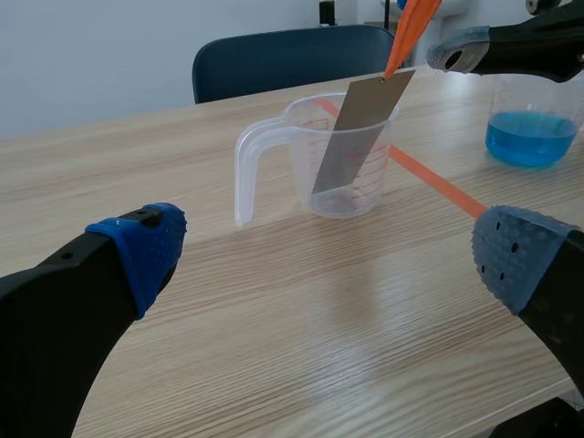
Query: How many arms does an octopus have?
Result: An octopus has eight arms.
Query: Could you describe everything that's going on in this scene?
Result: A clear plastic measuring cup stands on a light wooden table with a flat grey metal plate leaning inside it, and an orange-tipped tool is touching the plate's top edge. Another clear container holding bright blue liquid is off to the right, and a dark chair sits behind the table. The black gripper fingers with blue textured pads reach in from the lower corners.
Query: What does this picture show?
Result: It shows robot grippers around a table where a grey metal plate is resting in a clear measuring cup, with a container of blue liquid nearby.
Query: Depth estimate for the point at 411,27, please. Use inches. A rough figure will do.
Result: 7
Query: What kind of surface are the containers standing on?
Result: A light wooden table
